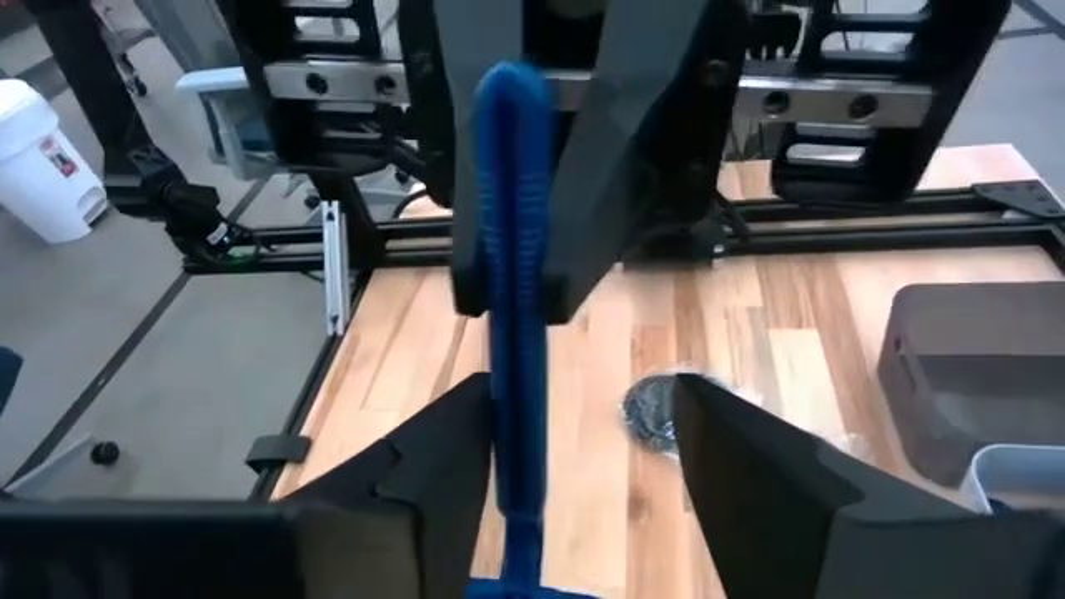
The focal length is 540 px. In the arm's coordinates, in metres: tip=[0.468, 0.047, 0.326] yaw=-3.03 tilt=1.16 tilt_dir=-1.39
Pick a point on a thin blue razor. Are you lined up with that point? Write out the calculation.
Thin blue razor: at (511, 268)
Where the gripper would land if lowered vertically: (585, 394)
Error right in the image ≈ -0.007 m
Error up in the image ≈ -0.001 m
Image right, in the arm's axes = (cos(yaw), sin(yaw)) = (cos(-3.03), sin(-3.03)) = (-0.994, -0.111)
Image up, in the arm's axes = (-sin(yaw), cos(yaw)) = (0.111, -0.994)
Move = error right * image right + error up * image up = -0.007 * (-0.994, -0.111) + (-0.001) * (0.111, -0.994) = (0.007, 0.002) m
Target = tip + move = (0.468, 0.047) + (0.007, 0.002) = (0.475, 0.049) m
Distance to move = sqrt(0.007^2 + 0.002^2) = 0.007 m
Lined up (within 0.02 m)? 0.007 < 0.02, so yes
